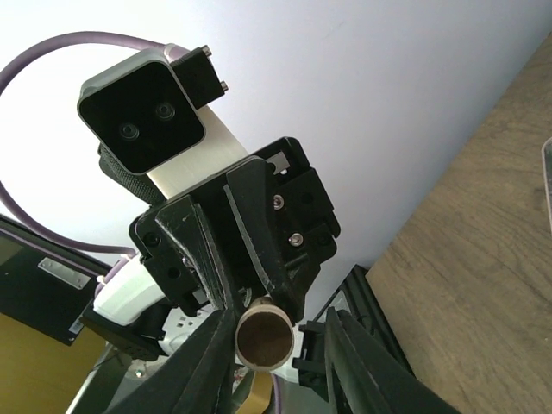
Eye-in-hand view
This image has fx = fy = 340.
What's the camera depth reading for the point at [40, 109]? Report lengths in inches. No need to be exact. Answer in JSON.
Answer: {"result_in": 25}
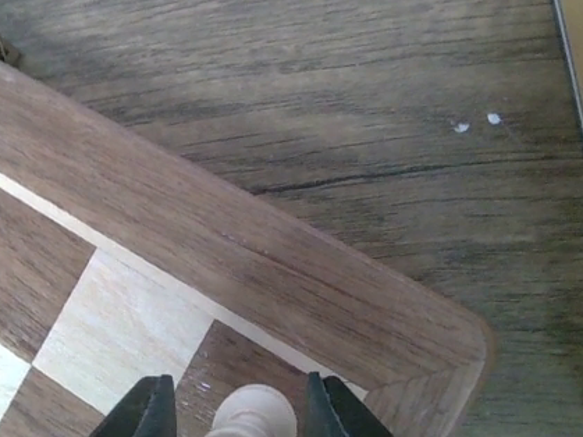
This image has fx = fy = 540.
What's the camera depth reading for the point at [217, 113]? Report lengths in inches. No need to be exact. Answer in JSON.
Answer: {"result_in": 6}
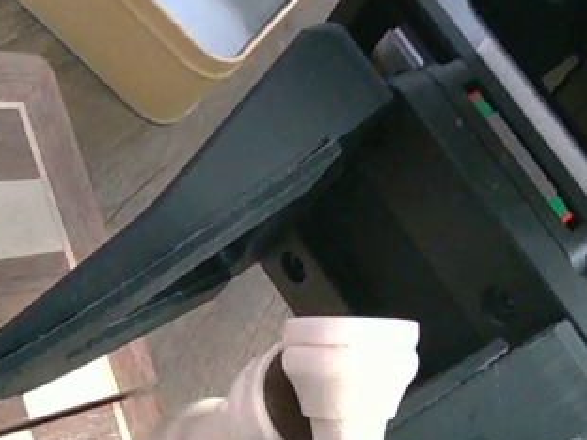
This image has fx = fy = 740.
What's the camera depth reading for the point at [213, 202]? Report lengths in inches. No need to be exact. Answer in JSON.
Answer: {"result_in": 5}
